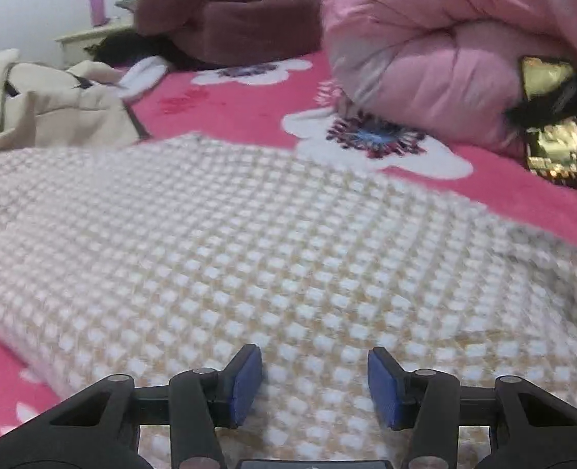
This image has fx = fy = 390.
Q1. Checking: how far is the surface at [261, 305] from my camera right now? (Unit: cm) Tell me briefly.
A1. The estimated depth of the surface at [261, 305] from the camera is 18.9 centimetres.

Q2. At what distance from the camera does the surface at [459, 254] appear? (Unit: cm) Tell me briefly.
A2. From the viewpoint of this photo, the surface at [459, 254] is 20.9 centimetres away.

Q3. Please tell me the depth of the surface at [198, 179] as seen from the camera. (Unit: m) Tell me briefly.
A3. The surface at [198, 179] sits 0.287 metres from the camera.

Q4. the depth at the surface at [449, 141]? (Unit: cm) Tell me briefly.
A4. In this image, the depth of the surface at [449, 141] is roughly 42.7 centimetres.

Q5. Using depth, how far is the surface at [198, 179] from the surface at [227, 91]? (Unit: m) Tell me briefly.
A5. From the surface at [198, 179] to the surface at [227, 91] it is 0.373 metres.

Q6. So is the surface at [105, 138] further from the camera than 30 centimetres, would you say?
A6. yes

